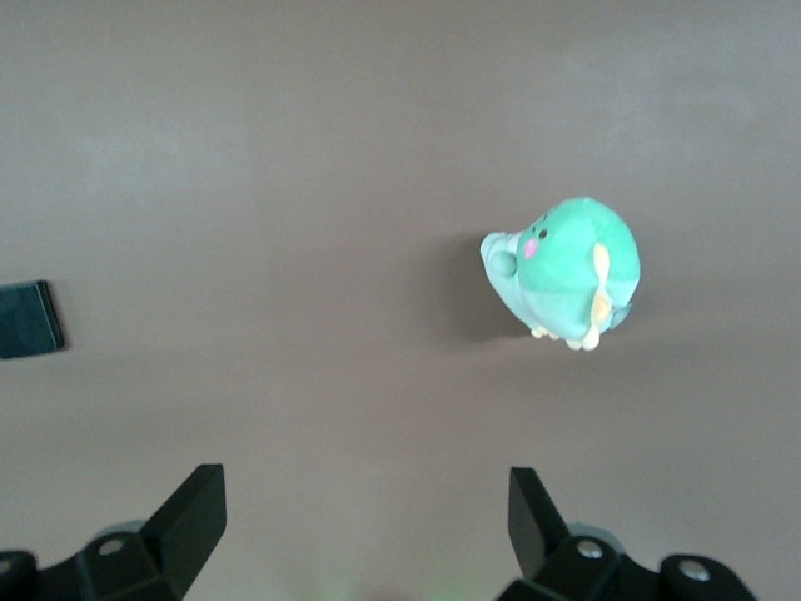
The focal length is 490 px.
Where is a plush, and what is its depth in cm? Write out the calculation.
Position in the image: (566, 274)
Edge pixels: (542, 216), (598, 342)
Span in pixels = sqrt((598 - 542)**2 + (342 - 216)**2) = 138 px
Physical span ~ 11.9 cm
Distance from the camera = focal length * physical span / span in pixels = 490 * 11.9 / 138 = 42.3 cm
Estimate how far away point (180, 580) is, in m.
0.125
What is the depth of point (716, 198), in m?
0.568
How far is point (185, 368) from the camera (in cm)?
58.2
